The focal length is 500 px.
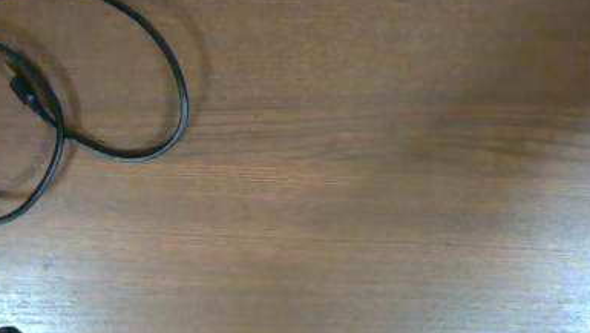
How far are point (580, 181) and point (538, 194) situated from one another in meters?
0.030

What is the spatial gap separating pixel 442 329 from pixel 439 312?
15mm

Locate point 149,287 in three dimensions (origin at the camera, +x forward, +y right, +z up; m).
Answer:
(0.383, -0.114, -0.095)

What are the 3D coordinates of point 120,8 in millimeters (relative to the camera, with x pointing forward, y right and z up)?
(344, -122, 110)

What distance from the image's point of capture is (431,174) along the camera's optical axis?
1.203ft

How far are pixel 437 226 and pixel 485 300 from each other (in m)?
0.071

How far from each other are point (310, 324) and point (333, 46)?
211 millimetres

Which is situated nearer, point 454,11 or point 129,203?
point 454,11

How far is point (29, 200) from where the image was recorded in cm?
36.2

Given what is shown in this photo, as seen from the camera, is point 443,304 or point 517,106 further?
point 443,304

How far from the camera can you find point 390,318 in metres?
0.387

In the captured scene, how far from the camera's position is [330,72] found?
1.161ft

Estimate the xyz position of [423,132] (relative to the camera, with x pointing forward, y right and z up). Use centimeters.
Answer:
(36.1, 9.2, 2.4)

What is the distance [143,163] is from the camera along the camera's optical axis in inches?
14.38

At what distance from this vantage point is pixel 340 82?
0.355 meters

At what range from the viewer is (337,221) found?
1.225 ft

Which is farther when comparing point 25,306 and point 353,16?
point 25,306

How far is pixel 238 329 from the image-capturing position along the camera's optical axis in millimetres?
389

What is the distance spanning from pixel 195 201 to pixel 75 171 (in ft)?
0.303

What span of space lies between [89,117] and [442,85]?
0.834 feet

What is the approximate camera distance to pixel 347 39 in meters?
0.350
